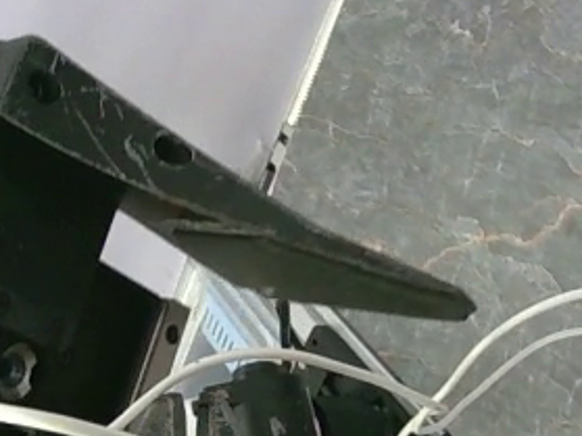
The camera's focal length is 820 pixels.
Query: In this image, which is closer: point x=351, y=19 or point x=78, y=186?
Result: Point x=78, y=186.
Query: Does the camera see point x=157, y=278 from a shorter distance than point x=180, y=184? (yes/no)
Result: No.
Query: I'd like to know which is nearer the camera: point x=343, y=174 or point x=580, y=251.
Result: Point x=580, y=251.
